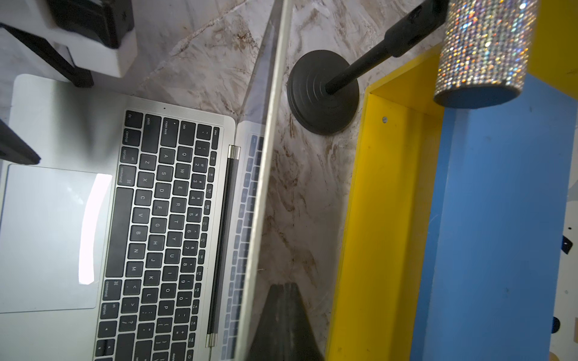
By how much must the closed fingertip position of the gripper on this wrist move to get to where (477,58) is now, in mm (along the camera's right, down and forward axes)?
(100, -110, 11)

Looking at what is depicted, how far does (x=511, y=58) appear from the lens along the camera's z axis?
0.10 m

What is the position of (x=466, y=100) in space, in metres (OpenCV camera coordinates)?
(0.111, -0.045, 0.123)

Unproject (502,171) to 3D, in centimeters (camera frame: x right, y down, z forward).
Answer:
(22.5, -0.7, 20.9)

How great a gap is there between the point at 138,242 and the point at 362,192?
1.012ft

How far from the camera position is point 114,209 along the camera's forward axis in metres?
0.23

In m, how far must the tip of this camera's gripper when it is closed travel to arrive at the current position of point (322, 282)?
0.24

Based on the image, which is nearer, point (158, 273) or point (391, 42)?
point (391, 42)

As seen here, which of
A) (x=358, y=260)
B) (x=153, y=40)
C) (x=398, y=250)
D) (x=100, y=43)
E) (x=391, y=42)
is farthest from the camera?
(x=398, y=250)

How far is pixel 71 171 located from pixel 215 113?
0.536ft

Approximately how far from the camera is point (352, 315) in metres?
0.32

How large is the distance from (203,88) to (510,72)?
0.897ft

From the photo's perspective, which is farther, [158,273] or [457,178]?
[158,273]

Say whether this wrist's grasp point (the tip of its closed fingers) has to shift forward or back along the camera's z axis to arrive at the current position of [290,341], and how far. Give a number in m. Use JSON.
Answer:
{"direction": "back", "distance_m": 0.030}

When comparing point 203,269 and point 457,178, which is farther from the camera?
point 203,269

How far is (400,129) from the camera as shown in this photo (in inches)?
13.28

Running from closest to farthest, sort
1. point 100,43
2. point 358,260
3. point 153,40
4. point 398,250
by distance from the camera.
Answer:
point 100,43
point 153,40
point 358,260
point 398,250

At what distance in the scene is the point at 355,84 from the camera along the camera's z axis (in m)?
0.30

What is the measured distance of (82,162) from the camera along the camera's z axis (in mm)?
219

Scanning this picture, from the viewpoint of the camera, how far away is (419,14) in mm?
150

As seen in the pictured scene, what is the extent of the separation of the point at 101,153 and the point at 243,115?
0.16m

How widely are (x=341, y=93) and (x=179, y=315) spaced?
0.35 metres

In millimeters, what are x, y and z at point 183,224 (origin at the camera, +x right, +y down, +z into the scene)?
(-124, 51, 248)

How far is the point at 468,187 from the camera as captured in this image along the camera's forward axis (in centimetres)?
19.5

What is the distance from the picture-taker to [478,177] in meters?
0.20

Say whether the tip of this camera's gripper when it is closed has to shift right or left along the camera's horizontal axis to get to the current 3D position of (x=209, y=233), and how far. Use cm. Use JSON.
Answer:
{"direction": "left", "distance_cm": 9.6}

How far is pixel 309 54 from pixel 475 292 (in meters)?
0.32
